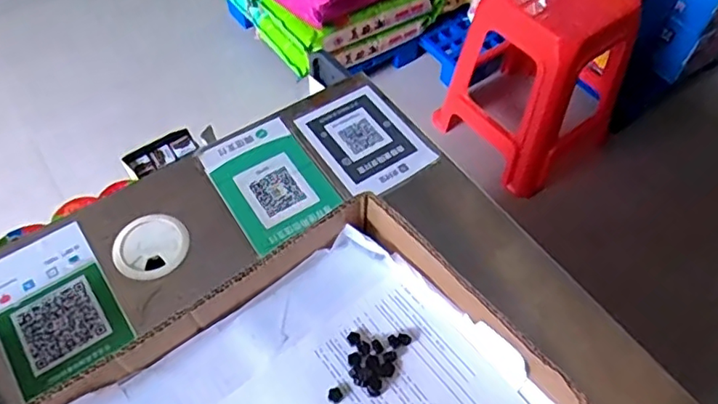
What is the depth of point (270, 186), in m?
0.583
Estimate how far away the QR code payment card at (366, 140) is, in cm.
61.6
